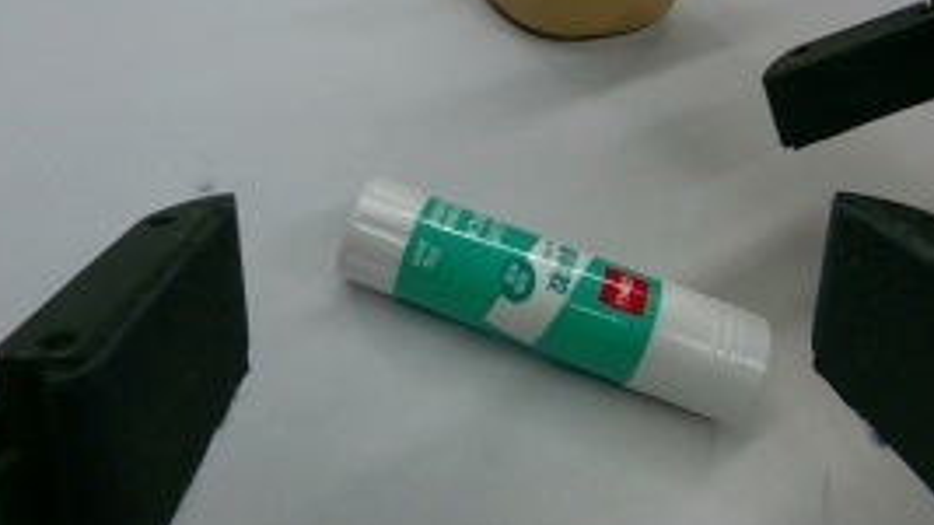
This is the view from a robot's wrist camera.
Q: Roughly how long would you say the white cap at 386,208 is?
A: About 2.4 centimetres.
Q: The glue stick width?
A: About 2.2 centimetres.
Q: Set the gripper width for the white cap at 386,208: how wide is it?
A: About 1.3 centimetres.
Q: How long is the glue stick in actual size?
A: About 9.4 centimetres.
